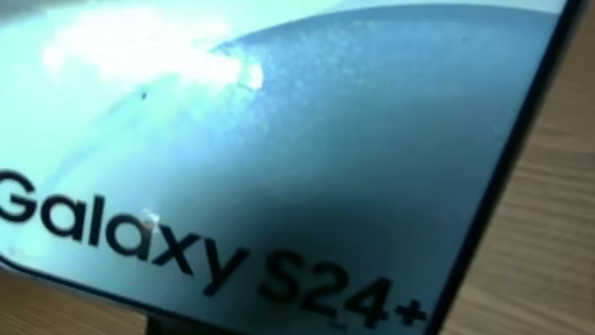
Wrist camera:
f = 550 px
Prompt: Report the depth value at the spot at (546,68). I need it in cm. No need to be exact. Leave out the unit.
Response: 7

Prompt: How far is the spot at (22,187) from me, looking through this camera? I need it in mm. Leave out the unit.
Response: 74

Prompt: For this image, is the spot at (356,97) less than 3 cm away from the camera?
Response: no

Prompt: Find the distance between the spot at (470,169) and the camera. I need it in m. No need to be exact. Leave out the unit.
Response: 0.07

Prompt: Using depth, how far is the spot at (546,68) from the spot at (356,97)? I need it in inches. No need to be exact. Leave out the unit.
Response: 1

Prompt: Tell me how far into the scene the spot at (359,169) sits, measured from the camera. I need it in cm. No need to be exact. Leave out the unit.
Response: 7

